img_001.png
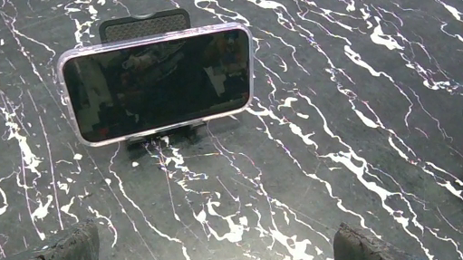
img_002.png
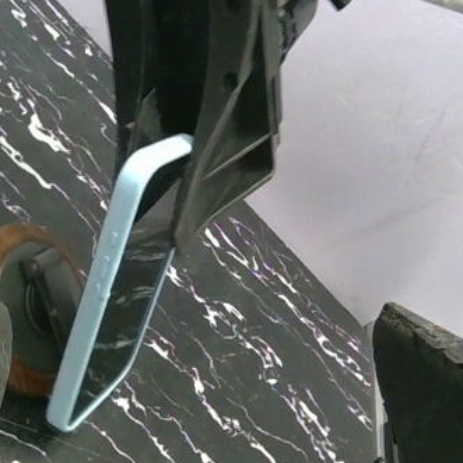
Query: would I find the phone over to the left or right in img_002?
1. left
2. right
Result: 1. left
